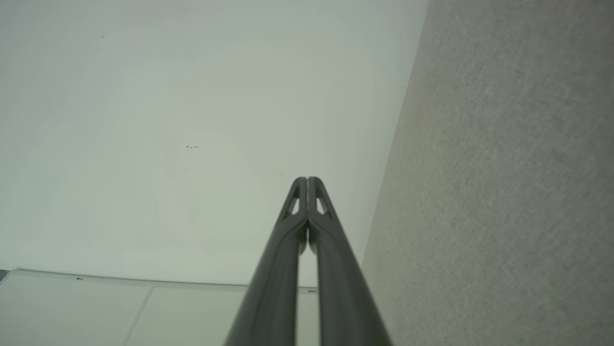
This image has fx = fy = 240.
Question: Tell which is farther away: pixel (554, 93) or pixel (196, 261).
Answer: pixel (196, 261)

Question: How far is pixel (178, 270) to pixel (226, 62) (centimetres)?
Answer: 91.5

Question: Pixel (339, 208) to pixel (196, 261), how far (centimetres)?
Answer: 67.2

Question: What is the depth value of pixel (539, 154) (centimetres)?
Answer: 13.4

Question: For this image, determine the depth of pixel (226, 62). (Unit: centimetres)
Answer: 52.9

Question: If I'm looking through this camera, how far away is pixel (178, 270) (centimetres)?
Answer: 100.8

